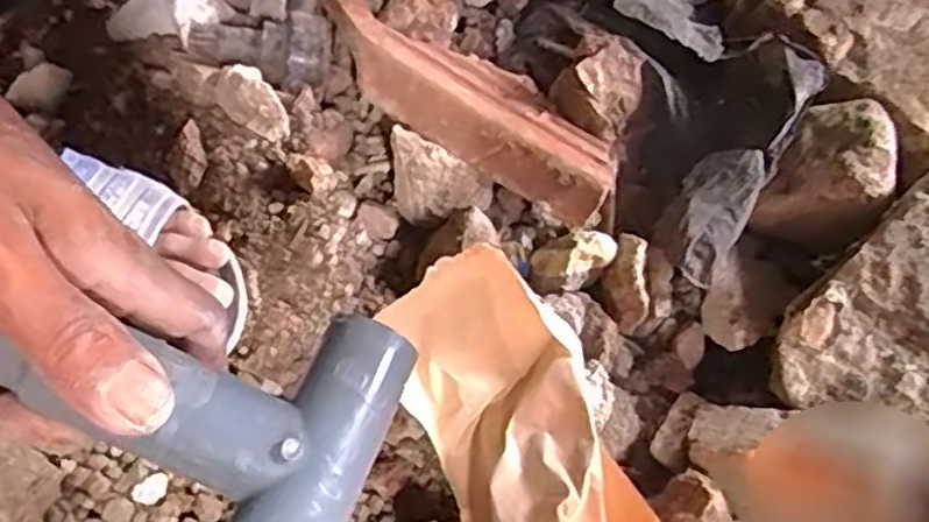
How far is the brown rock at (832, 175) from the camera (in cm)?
50.5
